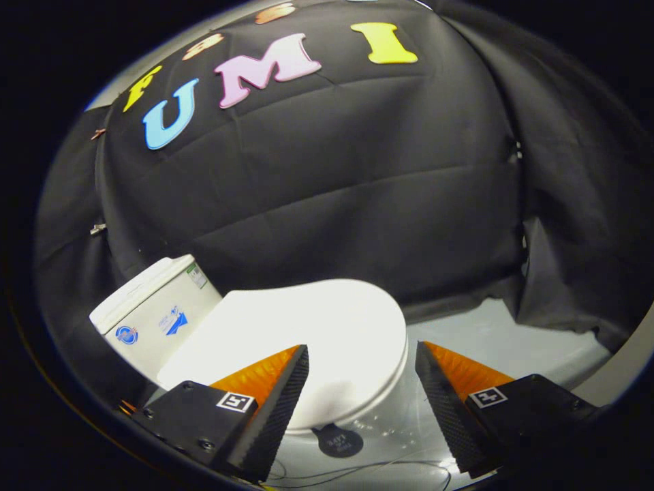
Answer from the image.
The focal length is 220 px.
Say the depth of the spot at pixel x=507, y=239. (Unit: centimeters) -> 60.8
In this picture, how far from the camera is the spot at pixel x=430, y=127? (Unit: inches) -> 20.0
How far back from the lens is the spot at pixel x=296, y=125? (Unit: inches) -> 21.9
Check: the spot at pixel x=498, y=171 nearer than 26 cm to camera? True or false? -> False.
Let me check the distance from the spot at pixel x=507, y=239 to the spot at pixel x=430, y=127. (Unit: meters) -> 0.519
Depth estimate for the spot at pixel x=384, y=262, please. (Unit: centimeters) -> 69.3
